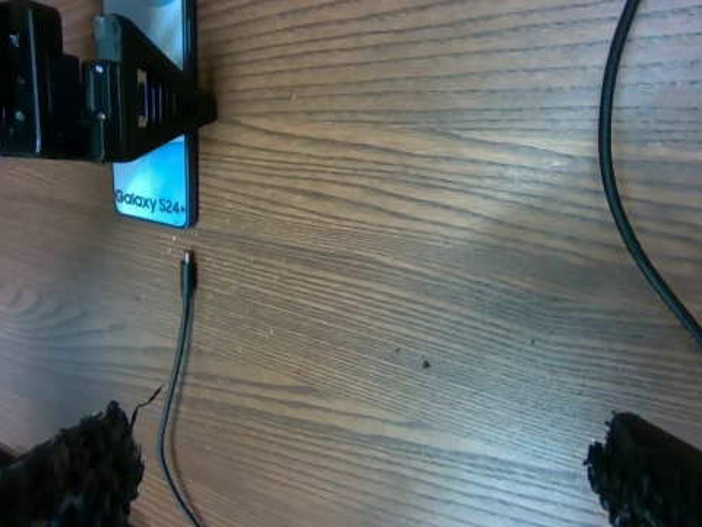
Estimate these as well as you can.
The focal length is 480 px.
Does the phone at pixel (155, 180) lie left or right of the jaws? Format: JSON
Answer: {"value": "left"}
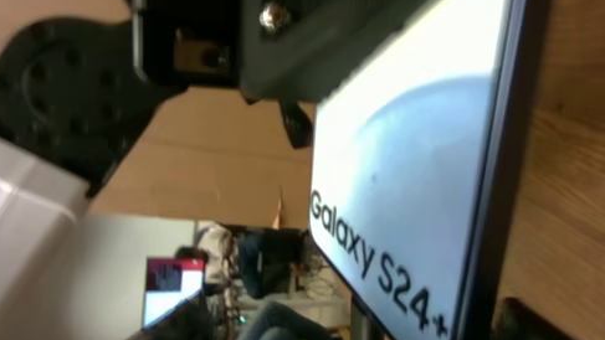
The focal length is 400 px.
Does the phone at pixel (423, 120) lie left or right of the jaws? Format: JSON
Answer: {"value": "right"}
